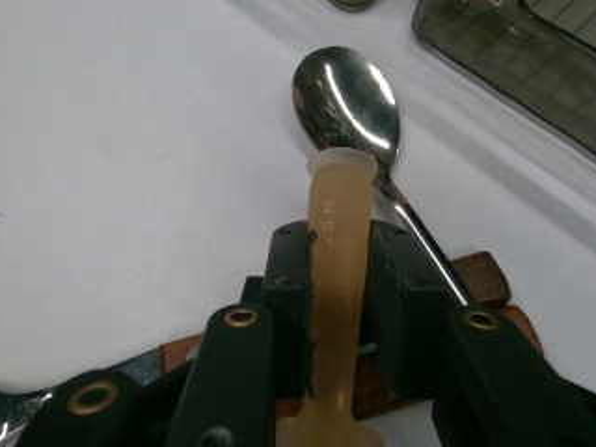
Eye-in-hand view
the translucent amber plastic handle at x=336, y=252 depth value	88 millimetres
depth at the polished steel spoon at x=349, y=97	131 millimetres
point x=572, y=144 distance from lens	137 millimetres
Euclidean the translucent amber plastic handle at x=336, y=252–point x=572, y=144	103 millimetres
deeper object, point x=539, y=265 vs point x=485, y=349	Point x=539, y=265
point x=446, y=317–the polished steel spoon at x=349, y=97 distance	85 millimetres
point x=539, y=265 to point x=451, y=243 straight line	26 millimetres
